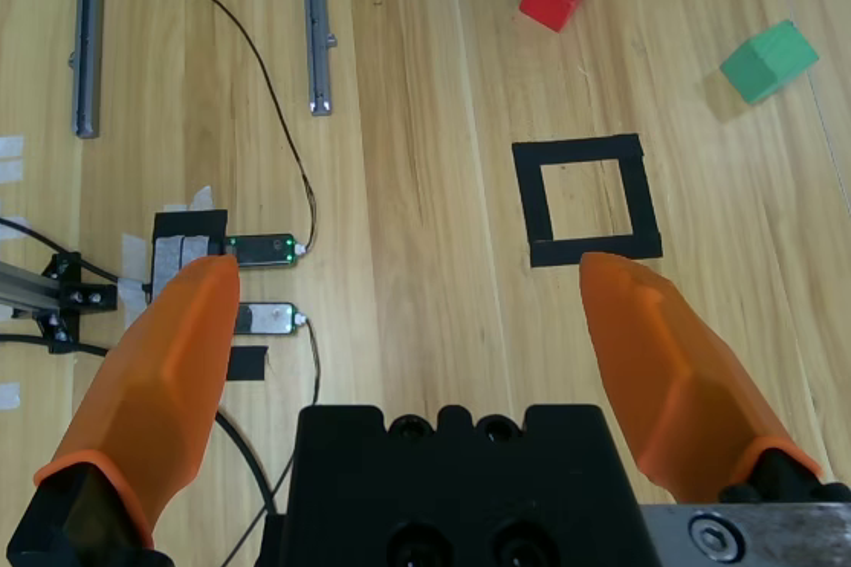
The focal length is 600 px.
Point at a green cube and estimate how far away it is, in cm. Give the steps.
Pixel: (772, 60)
Edges: (751, 39), (784, 83)
Size in pixels = √((784 − 751)² + (83 − 39)²) = 55 px
Real size ≈ 4.2 cm
Distance = focal length × real size / size in pixels = 600 × 4.2 / 55 = 45.8 cm
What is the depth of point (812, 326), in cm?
44.2
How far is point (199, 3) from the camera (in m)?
0.509
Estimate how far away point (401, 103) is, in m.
0.487
